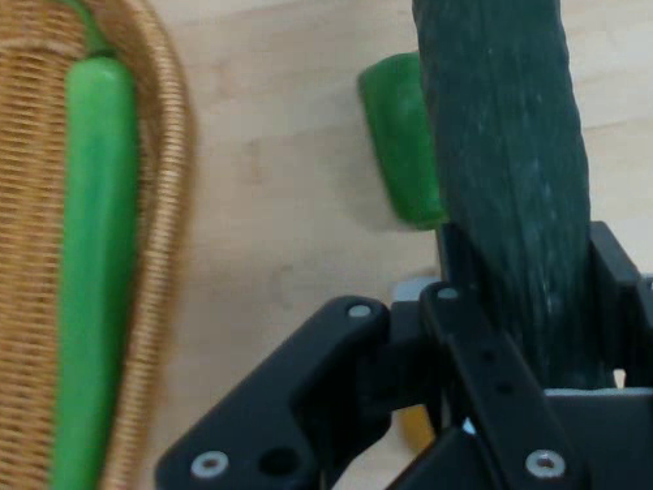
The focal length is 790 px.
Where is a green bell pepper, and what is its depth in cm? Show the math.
Pixel: (400, 145)
Endpoints: (385, 59), (416, 228)
Size in pixels = sqrt((416 - 385)^2 + (228 - 59)^2) = 172 px
Actual size ≈ 7.5 cm
Distance = focal length * actual size / size in pixels = 790 * 7.5 / 172 = 34.4 cm
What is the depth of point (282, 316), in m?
0.373
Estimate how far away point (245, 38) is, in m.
0.407
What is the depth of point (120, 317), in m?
0.357
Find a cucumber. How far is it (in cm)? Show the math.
Pixel: (502, 125)
Endpoints: (434, 136), (577, 113)
Size in pixels = sqrt((577 - 434)^2 + (136 - 113)^2) = 145 px
Actual size ≈ 3.3 cm
Distance = focal length * actual size / size in pixels = 790 * 3.3 / 145 = 18.0 cm
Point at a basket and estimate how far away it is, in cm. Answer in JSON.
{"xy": [18, 61], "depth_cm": 41.1}
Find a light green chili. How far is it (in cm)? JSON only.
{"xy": [97, 254], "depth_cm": 35.5}
